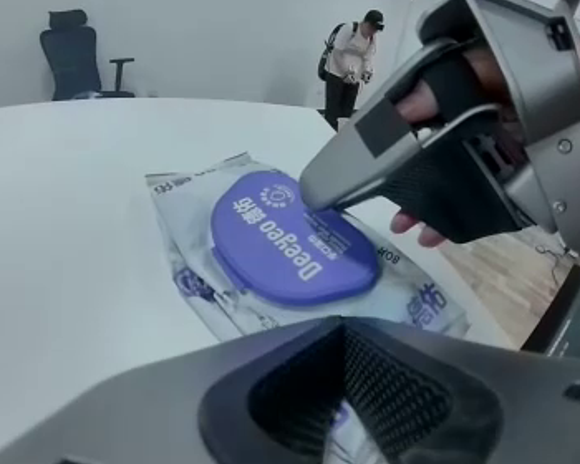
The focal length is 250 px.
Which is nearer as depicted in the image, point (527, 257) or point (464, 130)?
point (464, 130)

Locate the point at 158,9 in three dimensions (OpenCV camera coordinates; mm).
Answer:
(-1305, -1932, 1676)

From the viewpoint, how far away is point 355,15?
2788 millimetres

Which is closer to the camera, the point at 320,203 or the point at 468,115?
the point at 468,115

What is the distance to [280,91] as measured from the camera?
9.924 ft

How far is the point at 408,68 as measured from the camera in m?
0.088

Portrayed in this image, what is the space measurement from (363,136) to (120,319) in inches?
7.23

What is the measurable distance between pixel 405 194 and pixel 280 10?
333.1 centimetres

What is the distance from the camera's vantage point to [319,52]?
2.918m

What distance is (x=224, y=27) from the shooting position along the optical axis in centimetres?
211.4

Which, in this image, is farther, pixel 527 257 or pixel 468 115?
pixel 527 257

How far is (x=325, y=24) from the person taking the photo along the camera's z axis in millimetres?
2666

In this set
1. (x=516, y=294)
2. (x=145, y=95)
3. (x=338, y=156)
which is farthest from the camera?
(x=145, y=95)

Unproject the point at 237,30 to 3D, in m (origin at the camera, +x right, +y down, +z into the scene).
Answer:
(-0.654, -2.122, 2.209)

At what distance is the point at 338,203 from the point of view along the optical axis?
125 millimetres

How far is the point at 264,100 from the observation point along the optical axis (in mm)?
2973

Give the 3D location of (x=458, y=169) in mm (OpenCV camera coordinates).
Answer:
(80, -29, 100)

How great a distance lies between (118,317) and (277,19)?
10.892ft

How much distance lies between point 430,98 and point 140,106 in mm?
542

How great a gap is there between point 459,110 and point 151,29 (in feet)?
9.197

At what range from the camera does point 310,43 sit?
9.092ft

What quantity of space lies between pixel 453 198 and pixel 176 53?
2863 millimetres

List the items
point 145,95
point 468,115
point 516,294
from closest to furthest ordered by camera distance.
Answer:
point 468,115 → point 516,294 → point 145,95
